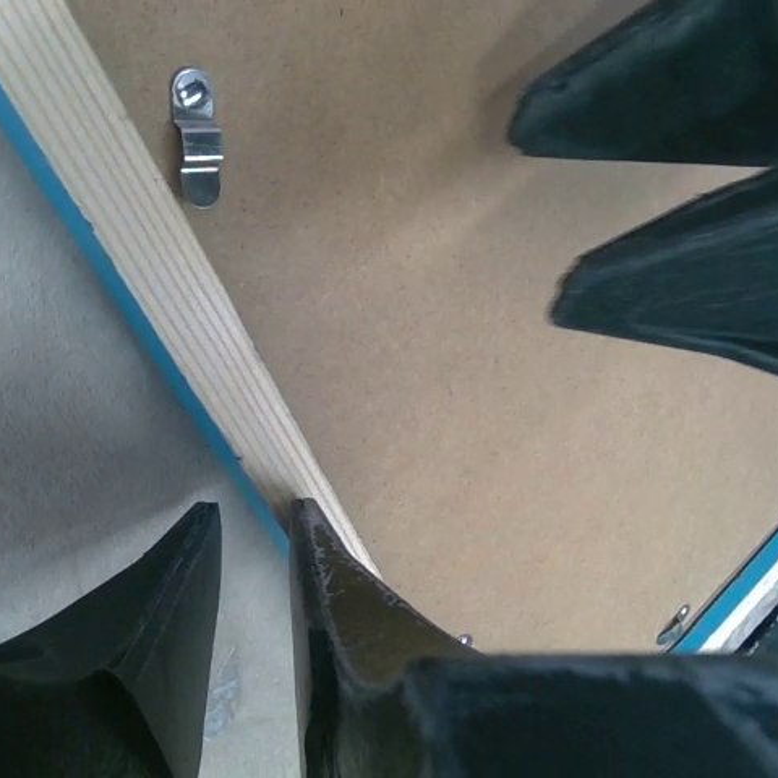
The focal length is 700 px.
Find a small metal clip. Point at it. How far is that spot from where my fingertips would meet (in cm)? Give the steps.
Where the fingertips would meet: at (255, 513), depth: about 14.8 cm
Small metal clip: at (193, 93), depth: about 12.0 cm
Ahead = object depth - fingertip depth = 12.0 - 14.8 = -2.8 cm
Right of the fingertips: about -0.9 cm
Down from the fingertips: about -7.7 cm
Straight-line distance = sqrt(ahead^2 + right^2 + down^2) = sqrt((-2.8)^2 + (-0.9)^2 + (-7.7)^2) = 8.2 cm
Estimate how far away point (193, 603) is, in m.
0.10
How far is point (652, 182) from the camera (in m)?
0.19
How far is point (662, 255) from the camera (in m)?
0.10
